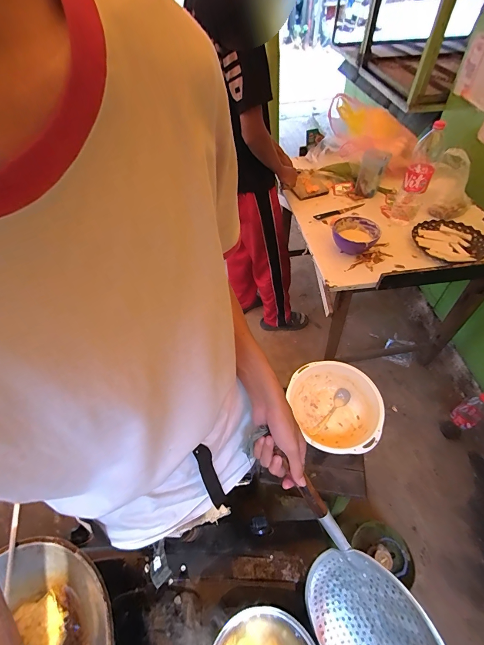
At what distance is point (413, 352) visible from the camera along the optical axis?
1.571m

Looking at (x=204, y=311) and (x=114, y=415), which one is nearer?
(x=114, y=415)

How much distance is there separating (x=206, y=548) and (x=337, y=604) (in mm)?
273

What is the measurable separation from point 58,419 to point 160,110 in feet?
0.784

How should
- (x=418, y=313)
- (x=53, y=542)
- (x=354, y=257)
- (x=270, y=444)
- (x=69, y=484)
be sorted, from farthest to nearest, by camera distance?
(x=418, y=313) > (x=354, y=257) > (x=53, y=542) > (x=270, y=444) > (x=69, y=484)

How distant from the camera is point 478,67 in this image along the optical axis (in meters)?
1.188

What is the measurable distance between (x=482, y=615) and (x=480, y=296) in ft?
3.544

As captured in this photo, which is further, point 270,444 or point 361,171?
point 361,171

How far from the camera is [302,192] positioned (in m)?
1.257

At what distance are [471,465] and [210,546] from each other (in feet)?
4.093

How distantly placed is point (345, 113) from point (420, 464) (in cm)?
162.5

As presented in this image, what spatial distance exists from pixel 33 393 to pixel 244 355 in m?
0.287

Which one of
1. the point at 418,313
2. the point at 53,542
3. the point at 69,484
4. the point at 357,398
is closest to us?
the point at 69,484

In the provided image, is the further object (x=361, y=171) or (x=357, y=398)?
(x=361, y=171)

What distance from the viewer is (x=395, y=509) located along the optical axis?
117.7 centimetres

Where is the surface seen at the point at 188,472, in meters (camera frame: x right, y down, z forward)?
(-0.074, 0.206, 0.409)

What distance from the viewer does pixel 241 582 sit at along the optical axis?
1.942 feet

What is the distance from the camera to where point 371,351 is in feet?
5.427

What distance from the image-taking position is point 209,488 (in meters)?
0.440

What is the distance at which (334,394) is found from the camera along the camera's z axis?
90.2 cm

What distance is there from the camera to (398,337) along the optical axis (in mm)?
1636

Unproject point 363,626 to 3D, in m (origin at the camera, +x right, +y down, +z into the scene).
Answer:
(0.193, 0.484, 0.475)

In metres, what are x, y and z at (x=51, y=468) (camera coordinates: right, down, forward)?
(-0.167, 0.128, 0.261)
